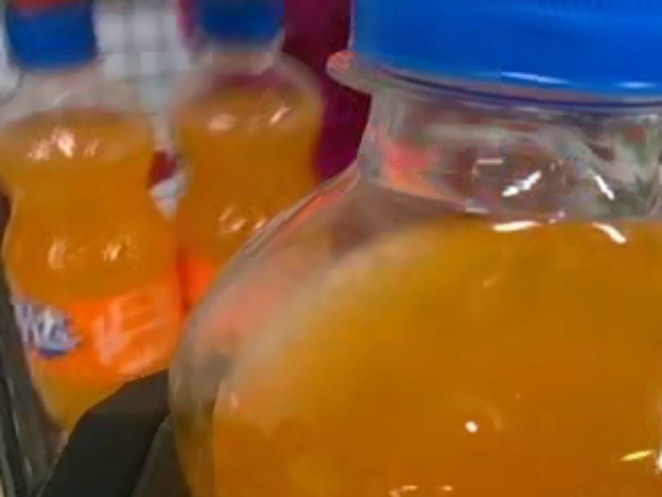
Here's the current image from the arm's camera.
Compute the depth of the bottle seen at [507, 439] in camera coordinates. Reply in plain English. Roughly 6.4cm.
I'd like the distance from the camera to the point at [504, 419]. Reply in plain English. Looks like 6.4cm.
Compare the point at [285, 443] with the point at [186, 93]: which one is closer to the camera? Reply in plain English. Should be the point at [285, 443].
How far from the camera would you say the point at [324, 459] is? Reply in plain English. It's 6.6cm away.
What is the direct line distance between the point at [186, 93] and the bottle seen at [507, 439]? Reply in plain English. That's roughly 27.6cm.
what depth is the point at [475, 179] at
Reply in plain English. Roughly 7.0cm.
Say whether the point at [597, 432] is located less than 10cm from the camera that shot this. Yes.
